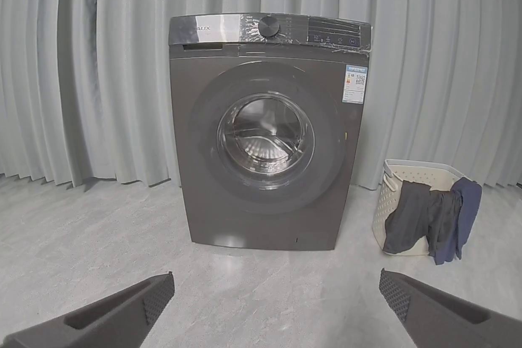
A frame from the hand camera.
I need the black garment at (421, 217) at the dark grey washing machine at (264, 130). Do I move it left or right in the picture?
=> Left
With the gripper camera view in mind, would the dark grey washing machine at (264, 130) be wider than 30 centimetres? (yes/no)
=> Yes
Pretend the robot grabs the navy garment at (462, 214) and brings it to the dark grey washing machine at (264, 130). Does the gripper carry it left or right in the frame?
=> Left
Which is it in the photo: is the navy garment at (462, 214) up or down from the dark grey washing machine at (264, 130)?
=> Down
